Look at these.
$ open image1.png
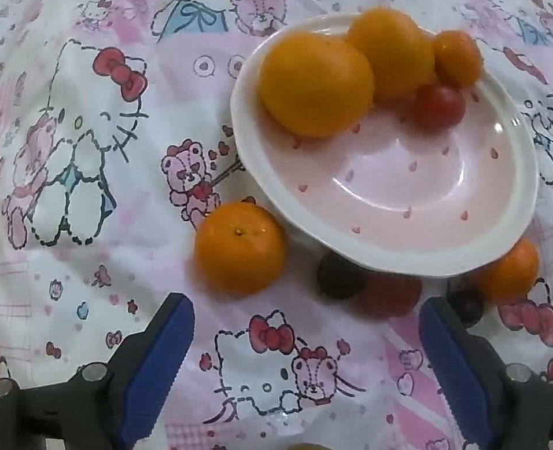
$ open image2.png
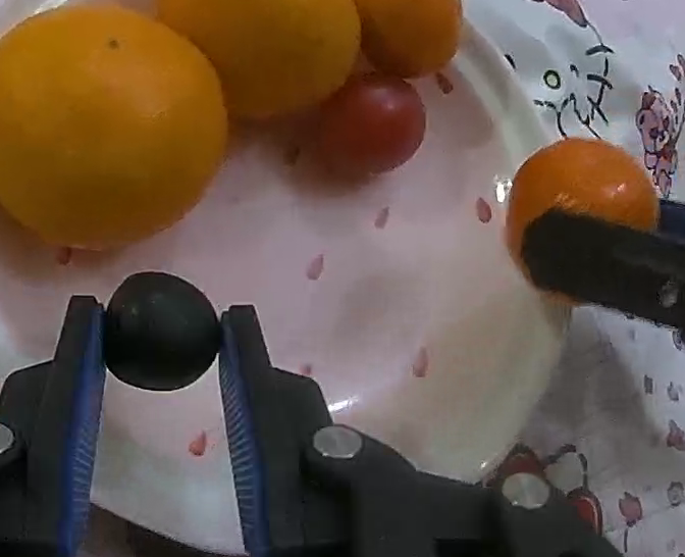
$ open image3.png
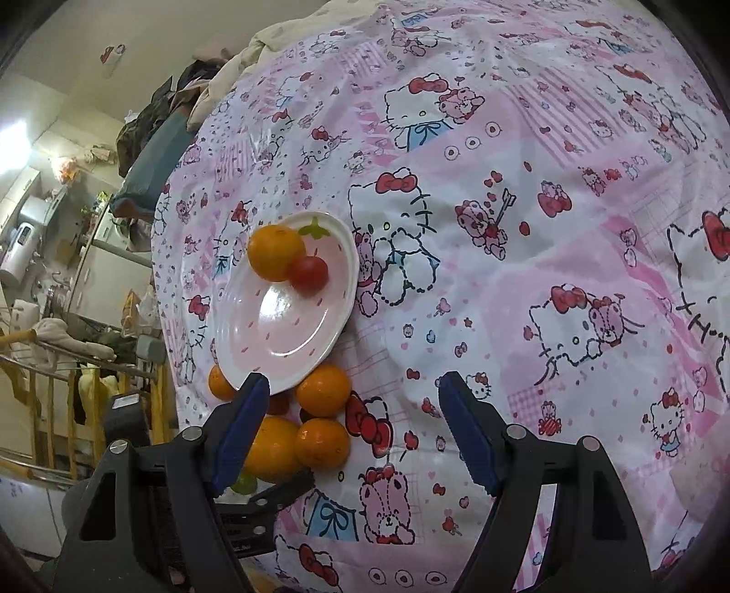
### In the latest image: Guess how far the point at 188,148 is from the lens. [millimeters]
about 492 millimetres

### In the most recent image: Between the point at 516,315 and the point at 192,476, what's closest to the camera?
the point at 192,476

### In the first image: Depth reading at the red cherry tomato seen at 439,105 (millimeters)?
about 202 millimetres

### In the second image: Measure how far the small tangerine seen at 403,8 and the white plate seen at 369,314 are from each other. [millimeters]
about 93 millimetres

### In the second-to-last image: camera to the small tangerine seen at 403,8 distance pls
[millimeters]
about 179 millimetres

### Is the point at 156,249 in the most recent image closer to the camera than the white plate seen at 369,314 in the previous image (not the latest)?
no

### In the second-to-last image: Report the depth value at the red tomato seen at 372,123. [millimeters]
about 187 millimetres

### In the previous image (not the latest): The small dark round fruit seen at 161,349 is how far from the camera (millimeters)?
about 110 millimetres

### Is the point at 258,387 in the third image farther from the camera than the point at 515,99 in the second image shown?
no

